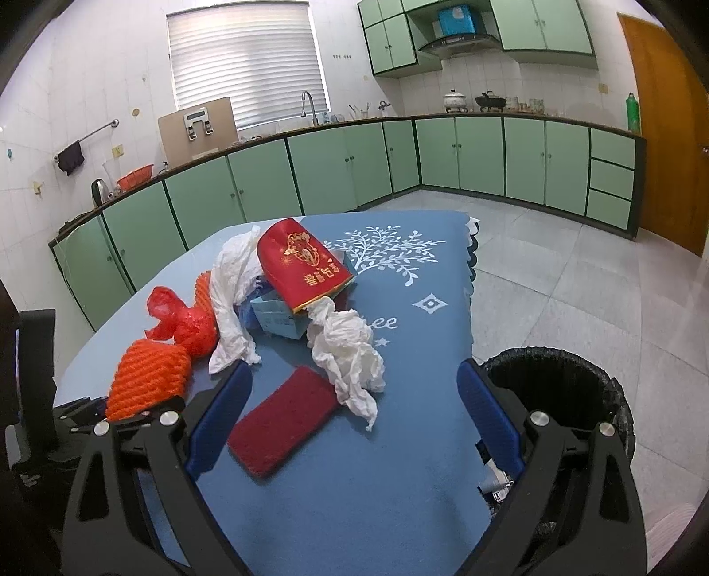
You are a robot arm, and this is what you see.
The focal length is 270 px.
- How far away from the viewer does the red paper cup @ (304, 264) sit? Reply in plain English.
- 22.2 centimetres or so.
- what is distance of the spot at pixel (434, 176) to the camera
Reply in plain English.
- Maybe 237.8 centimetres.
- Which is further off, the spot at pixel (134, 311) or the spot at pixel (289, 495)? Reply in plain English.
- The spot at pixel (134, 311), it's more distant.
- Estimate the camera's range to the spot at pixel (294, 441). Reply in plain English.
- It's 14.7 centimetres away.
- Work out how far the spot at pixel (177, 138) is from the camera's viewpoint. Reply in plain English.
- I'd say 128.9 centimetres.
